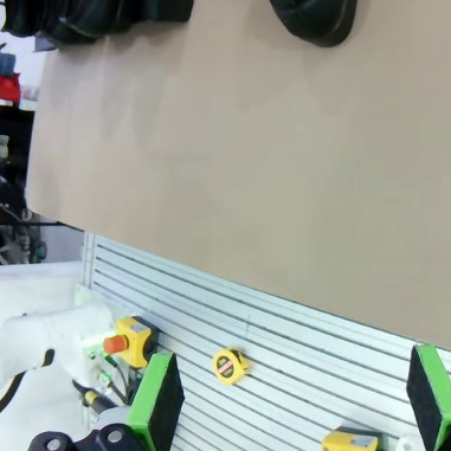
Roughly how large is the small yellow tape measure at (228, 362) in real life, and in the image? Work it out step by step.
Actual size: about 5.6 cm
Opposite edges: (222, 349), (237, 379)
Size in the image = sqrt((237 - 222)^2 + (379 - 349)^2) = 34 px
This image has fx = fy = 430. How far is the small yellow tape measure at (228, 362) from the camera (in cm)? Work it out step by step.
Distance = focal length * actual size / size in the image = 430 * 5.6 / 34 = 70.8 cm
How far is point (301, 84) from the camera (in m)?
0.472
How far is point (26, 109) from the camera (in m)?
1.673
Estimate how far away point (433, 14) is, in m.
0.382
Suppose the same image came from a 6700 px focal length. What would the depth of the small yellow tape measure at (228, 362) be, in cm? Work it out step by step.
Distance = focal length * actual size / size in the image = 6700 * 5.6 / 34 = 1103.5 cm
